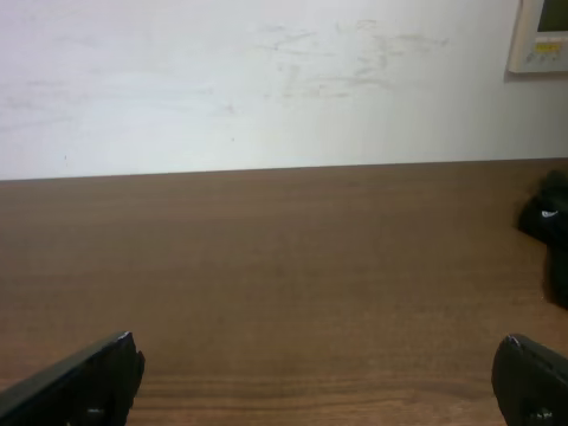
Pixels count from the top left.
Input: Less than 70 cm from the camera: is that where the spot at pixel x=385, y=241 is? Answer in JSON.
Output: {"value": true}
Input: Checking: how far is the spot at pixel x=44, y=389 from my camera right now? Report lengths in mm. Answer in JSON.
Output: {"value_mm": 67}
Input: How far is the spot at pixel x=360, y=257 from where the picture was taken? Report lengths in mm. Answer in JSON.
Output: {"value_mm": 409}
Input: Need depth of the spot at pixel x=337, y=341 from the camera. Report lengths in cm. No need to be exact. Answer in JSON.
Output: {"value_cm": 31}
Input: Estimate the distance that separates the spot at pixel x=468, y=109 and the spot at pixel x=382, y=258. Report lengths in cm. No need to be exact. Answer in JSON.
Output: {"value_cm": 33}
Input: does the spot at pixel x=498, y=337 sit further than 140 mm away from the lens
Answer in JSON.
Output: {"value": true}
